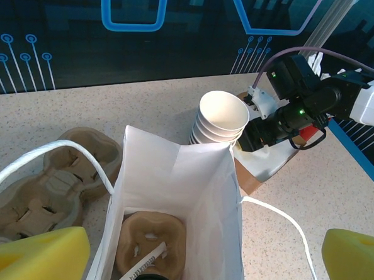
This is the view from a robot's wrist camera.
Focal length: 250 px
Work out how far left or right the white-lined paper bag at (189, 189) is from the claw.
2.0 centimeters to the left
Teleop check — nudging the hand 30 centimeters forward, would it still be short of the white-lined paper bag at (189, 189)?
No
